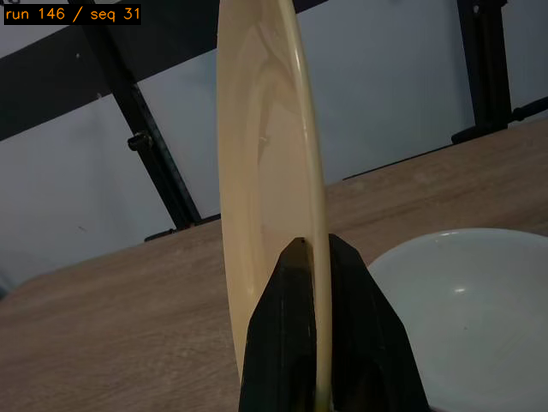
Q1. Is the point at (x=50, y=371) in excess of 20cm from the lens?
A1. Yes

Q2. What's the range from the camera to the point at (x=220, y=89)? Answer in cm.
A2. 19.2cm

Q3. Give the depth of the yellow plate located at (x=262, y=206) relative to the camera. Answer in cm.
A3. 18.1cm

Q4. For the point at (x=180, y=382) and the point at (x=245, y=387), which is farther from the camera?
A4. The point at (x=180, y=382)

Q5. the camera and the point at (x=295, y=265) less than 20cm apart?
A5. Yes

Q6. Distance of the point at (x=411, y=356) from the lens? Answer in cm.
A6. 6.4cm

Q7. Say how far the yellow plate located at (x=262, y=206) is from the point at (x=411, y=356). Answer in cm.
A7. 12.4cm

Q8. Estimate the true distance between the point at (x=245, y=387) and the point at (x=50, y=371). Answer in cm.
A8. 40.8cm

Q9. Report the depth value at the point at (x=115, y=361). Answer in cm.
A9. 33.7cm

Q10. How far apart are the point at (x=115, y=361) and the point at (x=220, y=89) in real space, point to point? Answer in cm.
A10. 29.1cm

